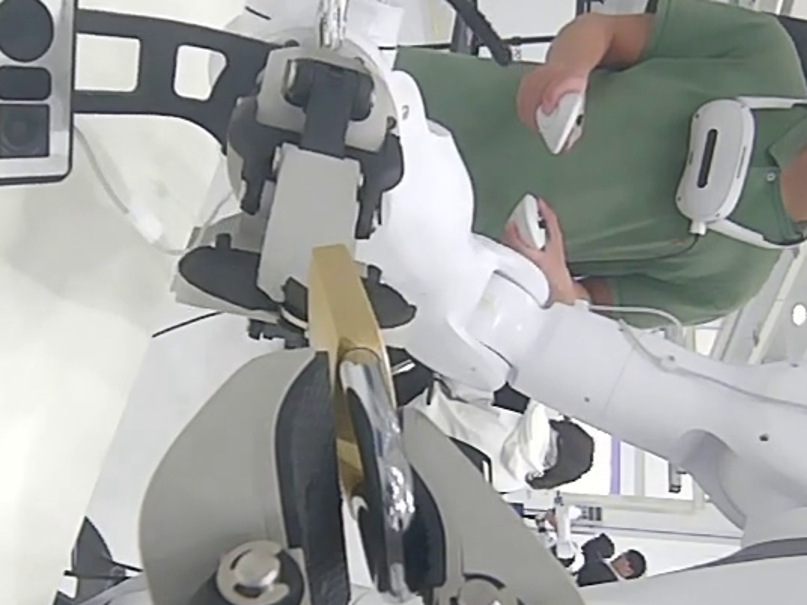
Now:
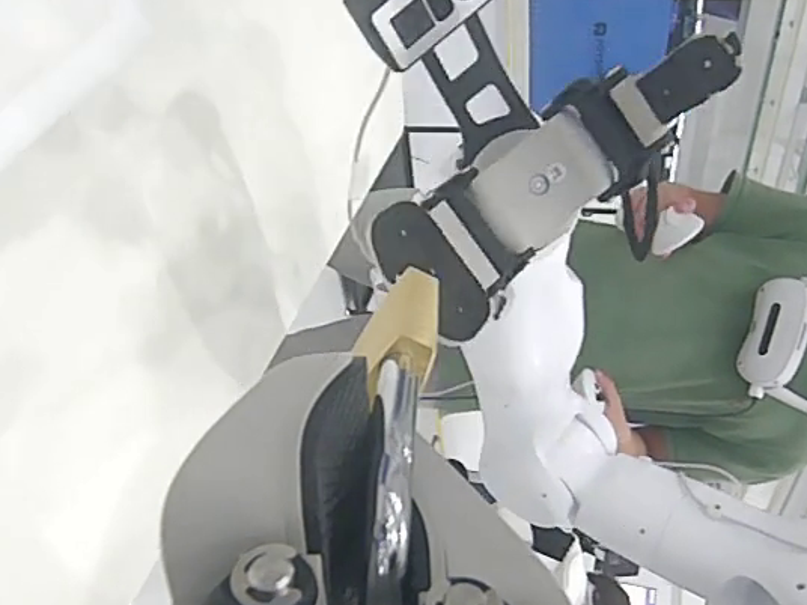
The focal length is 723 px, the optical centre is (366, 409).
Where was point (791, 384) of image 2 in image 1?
[733, 215]
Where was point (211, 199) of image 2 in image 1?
hidden
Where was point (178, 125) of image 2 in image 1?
hidden
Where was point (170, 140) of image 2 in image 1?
out of view
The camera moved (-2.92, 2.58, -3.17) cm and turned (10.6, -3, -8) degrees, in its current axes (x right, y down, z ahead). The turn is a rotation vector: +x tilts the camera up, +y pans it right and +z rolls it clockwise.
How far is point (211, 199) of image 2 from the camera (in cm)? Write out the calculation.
In image 1: hidden, so can't triangulate
Depth ≈ 53.2 cm
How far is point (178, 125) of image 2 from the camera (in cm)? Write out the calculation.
In image 1: hidden, so can't triangulate
Depth ≈ 47.4 cm
